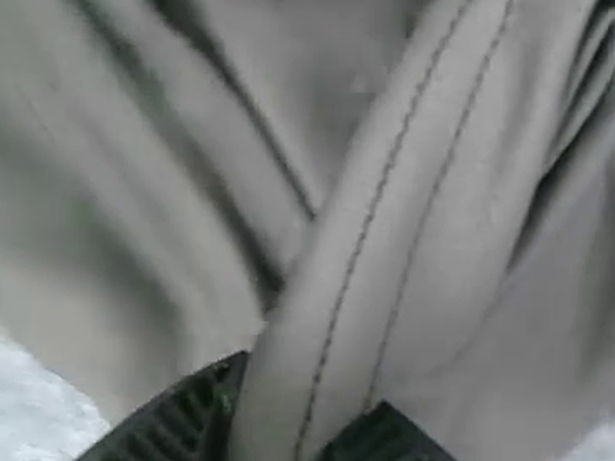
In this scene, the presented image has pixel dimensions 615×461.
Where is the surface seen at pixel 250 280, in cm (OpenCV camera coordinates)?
(-1.3, 1.1, 16.8)

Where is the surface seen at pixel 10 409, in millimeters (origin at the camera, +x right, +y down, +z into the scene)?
(-79, 48, 204)

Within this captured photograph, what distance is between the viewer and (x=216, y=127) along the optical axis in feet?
0.529

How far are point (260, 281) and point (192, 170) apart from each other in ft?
0.093

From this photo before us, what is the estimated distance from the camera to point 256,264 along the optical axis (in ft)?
0.551

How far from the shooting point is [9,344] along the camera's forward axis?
0.195m

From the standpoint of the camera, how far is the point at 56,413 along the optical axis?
20.4 centimetres

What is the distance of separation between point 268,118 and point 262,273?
1.35 inches

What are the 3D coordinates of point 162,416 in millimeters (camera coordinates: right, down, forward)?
(-22, 28, 113)

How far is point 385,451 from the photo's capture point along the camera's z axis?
0.107 metres

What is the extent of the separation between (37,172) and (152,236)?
27mm

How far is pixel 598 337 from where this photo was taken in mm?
174

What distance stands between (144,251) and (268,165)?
34mm

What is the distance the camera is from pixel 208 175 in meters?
0.163

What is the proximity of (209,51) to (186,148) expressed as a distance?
21 mm

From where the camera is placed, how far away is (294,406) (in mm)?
122

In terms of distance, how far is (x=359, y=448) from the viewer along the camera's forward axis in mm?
109

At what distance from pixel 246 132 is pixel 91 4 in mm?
40

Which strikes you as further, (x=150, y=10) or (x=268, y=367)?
(x=150, y=10)
